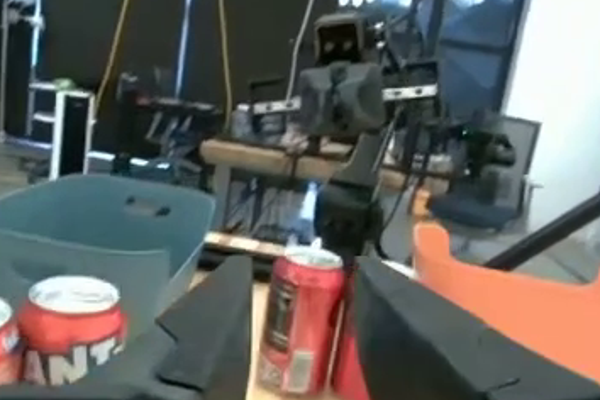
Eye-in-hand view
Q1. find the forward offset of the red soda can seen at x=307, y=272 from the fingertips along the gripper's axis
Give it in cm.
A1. In the gripper's forward direction, the gap from the tips to the red soda can seen at x=307, y=272 measures 31.4 cm.

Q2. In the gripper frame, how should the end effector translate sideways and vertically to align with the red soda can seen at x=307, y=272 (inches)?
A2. The in-plane displacement from the gripper axis to the red soda can seen at x=307, y=272 amounts to 1.4 in right and 6.7 in down.

